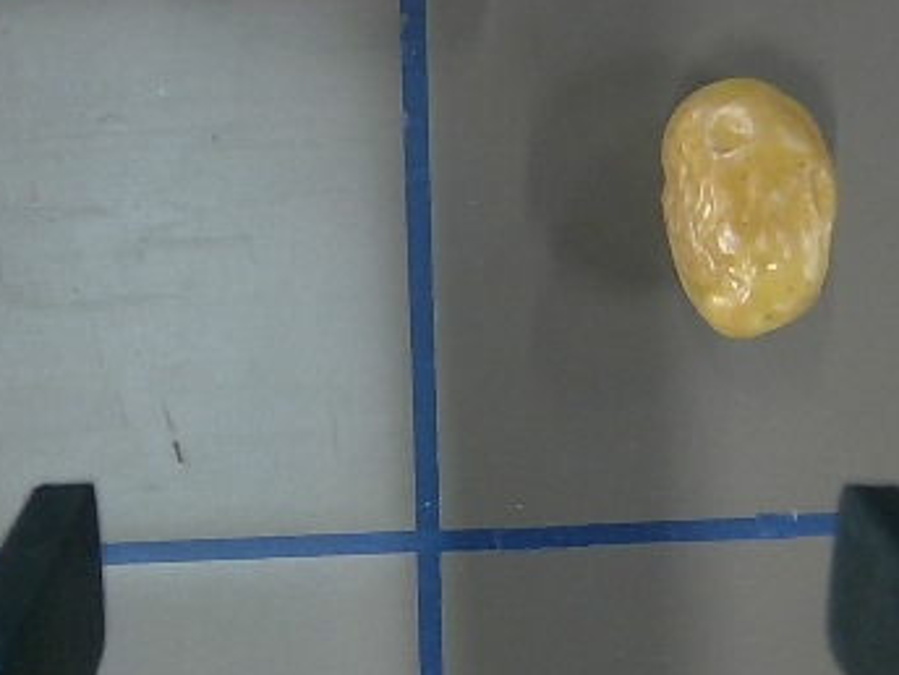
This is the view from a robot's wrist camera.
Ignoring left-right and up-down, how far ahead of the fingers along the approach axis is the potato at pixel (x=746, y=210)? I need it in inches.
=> Projected onto the approach axis, the distance from the fingertips to the potato at pixel (x=746, y=210) comes to 11.0 inches.
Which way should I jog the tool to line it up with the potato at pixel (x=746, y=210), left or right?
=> With the gripper as reference, the potato at pixel (x=746, y=210) sits to the right.
